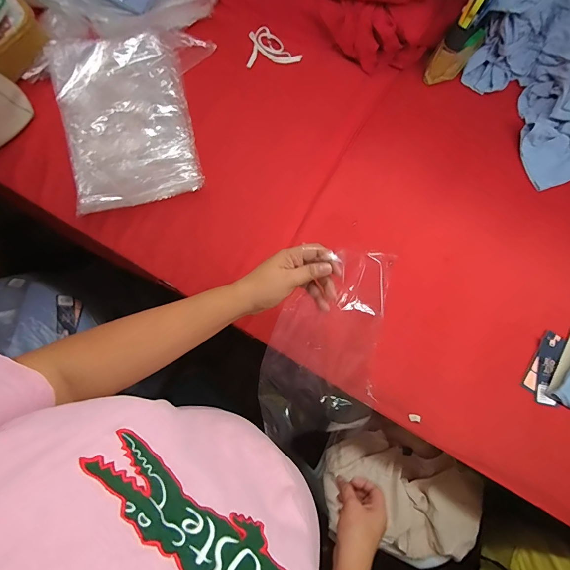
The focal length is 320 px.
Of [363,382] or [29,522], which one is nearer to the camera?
[29,522]

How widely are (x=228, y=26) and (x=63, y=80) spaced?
37.3 cm

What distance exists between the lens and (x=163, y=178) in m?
0.636

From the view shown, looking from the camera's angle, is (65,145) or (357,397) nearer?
(357,397)

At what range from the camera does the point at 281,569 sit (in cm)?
22.9

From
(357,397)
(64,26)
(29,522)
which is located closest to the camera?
(29,522)

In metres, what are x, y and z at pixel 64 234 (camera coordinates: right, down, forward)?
(-0.655, -0.150, 0.948)

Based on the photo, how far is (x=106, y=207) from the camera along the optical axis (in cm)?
59.9

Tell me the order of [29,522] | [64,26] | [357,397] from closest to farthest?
[29,522] < [357,397] < [64,26]

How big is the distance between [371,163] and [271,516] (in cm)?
63.3

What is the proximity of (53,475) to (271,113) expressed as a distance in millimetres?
702

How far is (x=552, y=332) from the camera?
2.011ft

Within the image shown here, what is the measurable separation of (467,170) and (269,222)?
1.407ft

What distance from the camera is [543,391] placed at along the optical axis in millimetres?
590

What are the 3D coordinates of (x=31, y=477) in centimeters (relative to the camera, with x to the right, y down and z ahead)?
(-15.2, 11.5, 19.2)

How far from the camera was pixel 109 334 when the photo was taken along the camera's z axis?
1.236 ft

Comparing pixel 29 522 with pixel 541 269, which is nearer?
pixel 29 522

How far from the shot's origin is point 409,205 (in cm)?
64.0

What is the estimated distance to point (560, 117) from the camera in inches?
25.52

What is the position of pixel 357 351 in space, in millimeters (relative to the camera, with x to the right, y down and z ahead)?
(125, 115, 559)

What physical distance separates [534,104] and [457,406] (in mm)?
654

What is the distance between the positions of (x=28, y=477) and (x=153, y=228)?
0.496 m

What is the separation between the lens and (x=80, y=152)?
65.0cm
